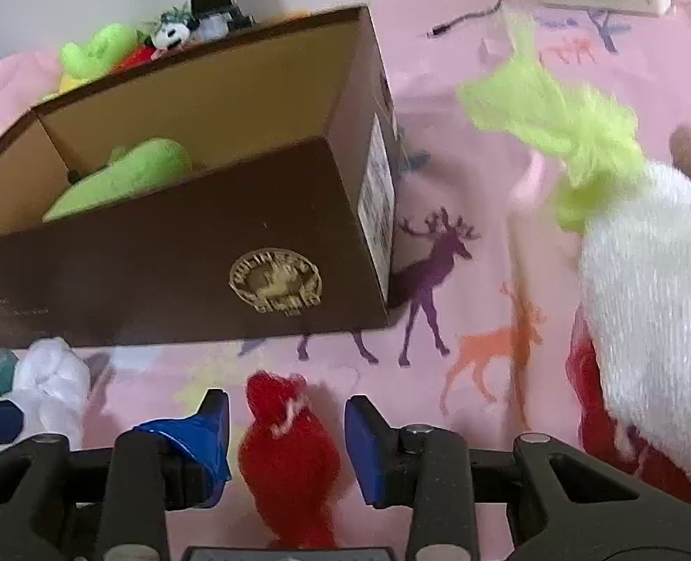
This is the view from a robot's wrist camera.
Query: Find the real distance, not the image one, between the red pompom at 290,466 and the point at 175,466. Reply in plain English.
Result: The distance of the red pompom at 290,466 from the point at 175,466 is about 11.9 cm.
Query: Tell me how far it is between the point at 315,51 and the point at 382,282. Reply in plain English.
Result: Taking depth into account, the point at 315,51 and the point at 382,282 are 20.0 cm apart.
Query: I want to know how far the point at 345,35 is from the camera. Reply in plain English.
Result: From the lens, the point at 345,35 is about 35.0 cm away.
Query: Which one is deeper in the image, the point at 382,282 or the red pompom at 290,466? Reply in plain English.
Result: Out of the red pompom at 290,466 and the point at 382,282, the one further from the camera is the point at 382,282.
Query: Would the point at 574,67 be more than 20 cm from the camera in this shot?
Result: yes
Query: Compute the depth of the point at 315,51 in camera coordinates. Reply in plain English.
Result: The point at 315,51 appears at a camera distance of 36.1 cm.
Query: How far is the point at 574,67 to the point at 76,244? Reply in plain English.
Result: From the point at 574,67 to the point at 76,244 it is 41.8 cm.
